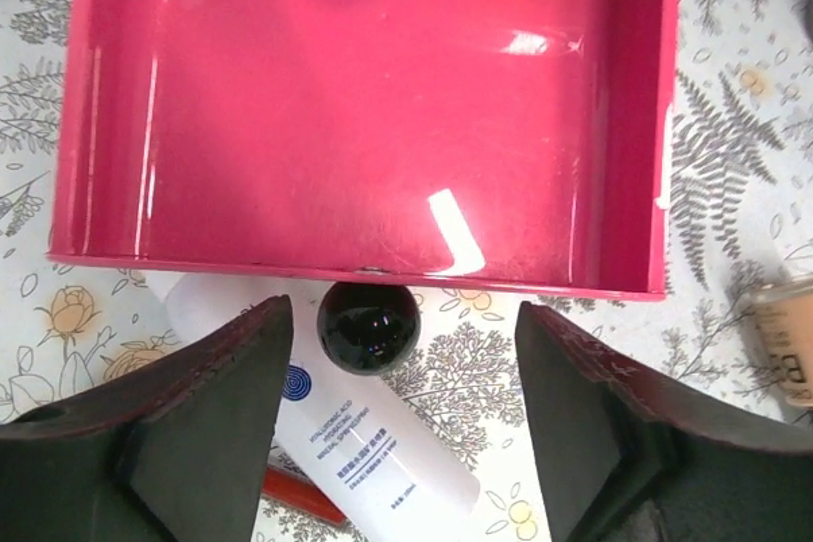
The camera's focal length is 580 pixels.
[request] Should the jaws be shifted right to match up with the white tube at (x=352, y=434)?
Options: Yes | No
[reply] No
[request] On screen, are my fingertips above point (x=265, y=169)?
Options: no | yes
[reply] no
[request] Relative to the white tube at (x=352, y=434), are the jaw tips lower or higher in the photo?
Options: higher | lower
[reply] higher
